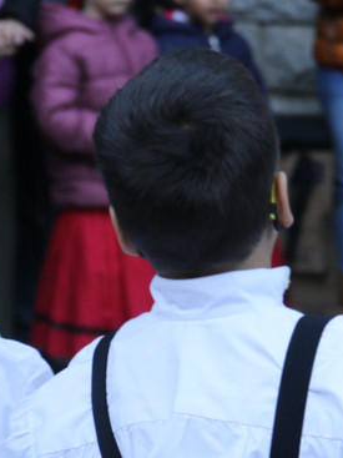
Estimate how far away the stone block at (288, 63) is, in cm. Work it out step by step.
Opposite edges: (284, 25), (284, 92)
Real size ≈ 26.7 cm
Size in the image = 92 - 25 = 67 px
Focal length ≈ 2790 px
Distance from the camera = focal length × real size / size in the image = 2790 × 26.7 / 67 = 1111.8 cm
